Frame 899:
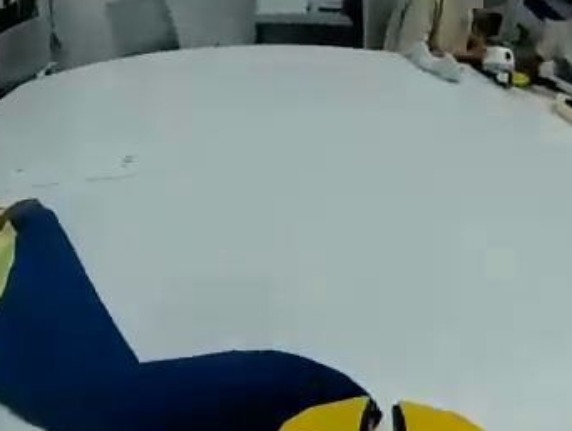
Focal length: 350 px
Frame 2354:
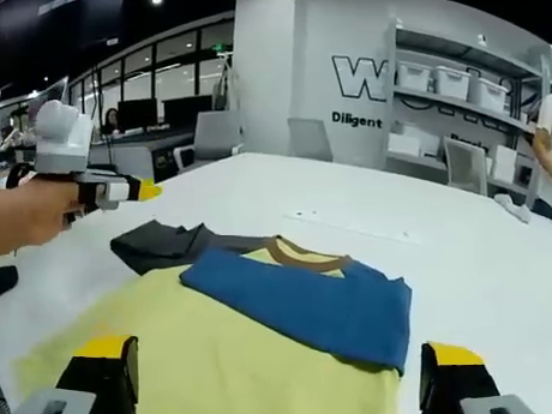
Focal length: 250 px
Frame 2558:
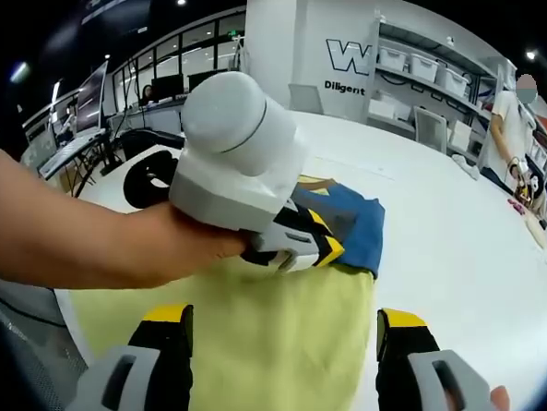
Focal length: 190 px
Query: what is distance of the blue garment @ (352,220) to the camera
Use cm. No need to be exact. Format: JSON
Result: {"estimate_cm": 26}
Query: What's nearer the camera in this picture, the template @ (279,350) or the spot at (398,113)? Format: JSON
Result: {"estimate": "template @ (279,350)"}
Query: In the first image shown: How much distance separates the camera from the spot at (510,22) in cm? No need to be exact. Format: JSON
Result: {"estimate_cm": 153}
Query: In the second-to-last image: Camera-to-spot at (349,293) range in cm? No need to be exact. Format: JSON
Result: {"estimate_cm": 29}
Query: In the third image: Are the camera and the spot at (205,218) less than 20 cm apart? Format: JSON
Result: {"estimate": true}
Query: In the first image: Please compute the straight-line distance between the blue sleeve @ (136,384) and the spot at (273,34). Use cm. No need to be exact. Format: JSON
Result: {"estimate_cm": 225}
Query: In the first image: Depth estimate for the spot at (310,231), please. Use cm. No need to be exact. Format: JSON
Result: {"estimate_cm": 29}
